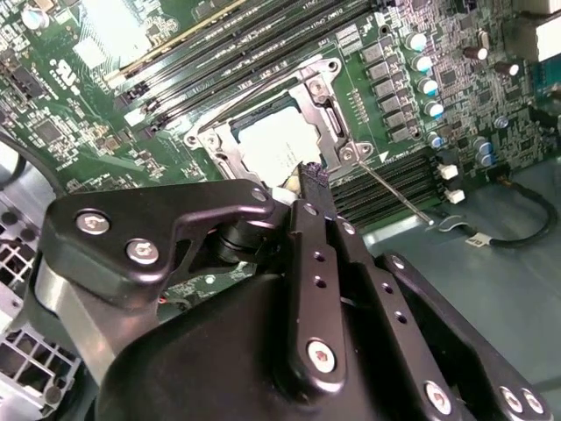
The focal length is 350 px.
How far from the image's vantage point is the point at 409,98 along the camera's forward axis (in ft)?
0.670

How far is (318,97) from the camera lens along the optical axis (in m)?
0.200

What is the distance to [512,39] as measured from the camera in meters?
0.184

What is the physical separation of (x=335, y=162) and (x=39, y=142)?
183mm

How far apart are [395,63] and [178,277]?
0.550ft

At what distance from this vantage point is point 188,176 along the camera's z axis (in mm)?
227

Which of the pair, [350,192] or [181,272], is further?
[350,192]

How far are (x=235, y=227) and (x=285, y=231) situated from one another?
1.6 cm

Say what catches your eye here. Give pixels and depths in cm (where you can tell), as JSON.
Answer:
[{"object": "thin metal rod", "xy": [395, 192]}, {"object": "cpu cover", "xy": [319, 104], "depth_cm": 20.3}]

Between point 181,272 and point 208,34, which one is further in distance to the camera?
point 208,34

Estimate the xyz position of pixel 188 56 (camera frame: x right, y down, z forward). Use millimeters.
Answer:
(-49, -82, 186)

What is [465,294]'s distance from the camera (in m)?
0.187

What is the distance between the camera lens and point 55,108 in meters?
0.201

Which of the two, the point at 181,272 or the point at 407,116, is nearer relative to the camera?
the point at 181,272

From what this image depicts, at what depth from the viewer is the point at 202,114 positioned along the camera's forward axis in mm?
204

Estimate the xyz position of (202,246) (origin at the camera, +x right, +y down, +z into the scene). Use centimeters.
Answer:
(-2.4, 1.2, 10.9)

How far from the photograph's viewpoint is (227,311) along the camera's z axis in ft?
0.238
